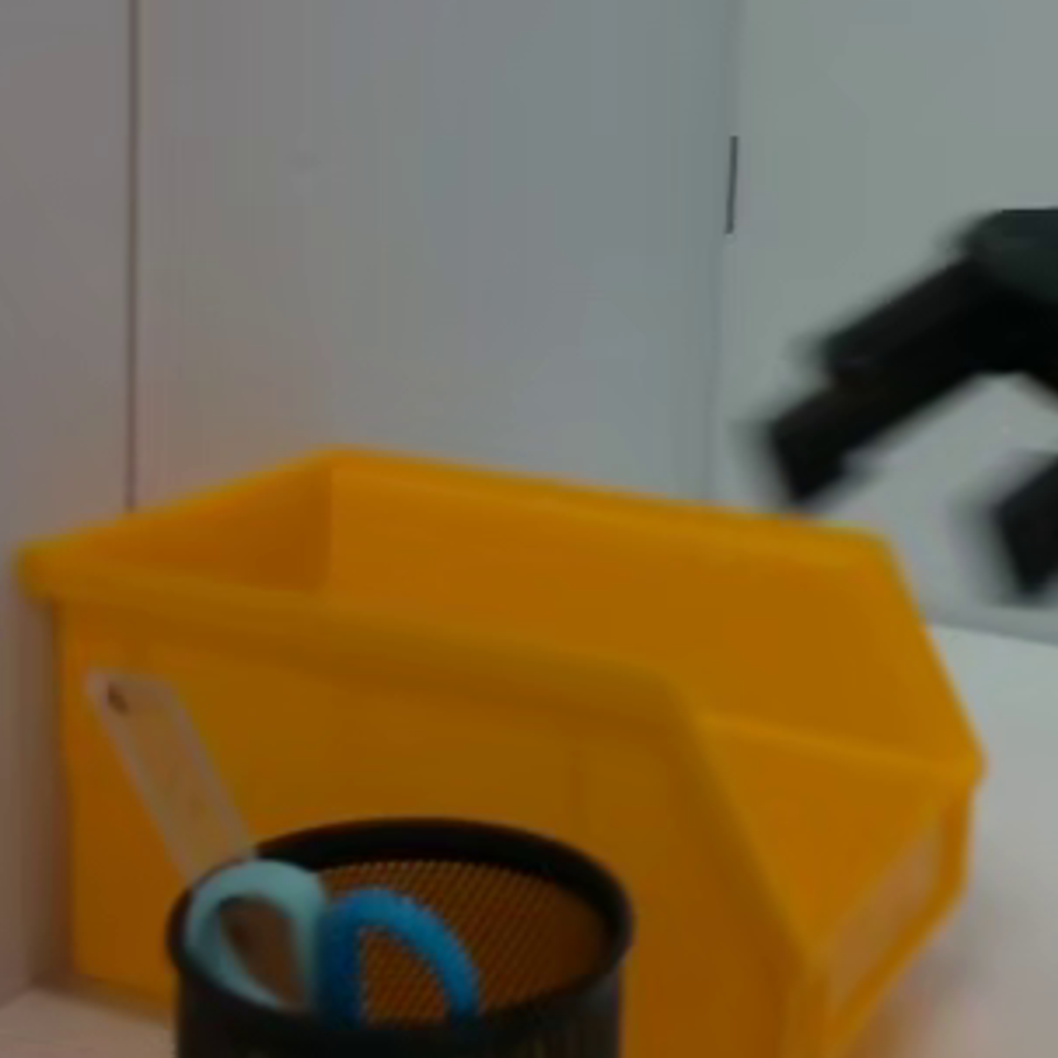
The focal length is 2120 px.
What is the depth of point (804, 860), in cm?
59.7
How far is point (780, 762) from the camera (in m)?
0.60
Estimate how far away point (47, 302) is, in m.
0.54
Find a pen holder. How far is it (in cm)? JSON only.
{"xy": [542, 916], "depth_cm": 41.7}
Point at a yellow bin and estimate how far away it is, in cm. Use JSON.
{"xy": [563, 602], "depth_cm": 62.4}
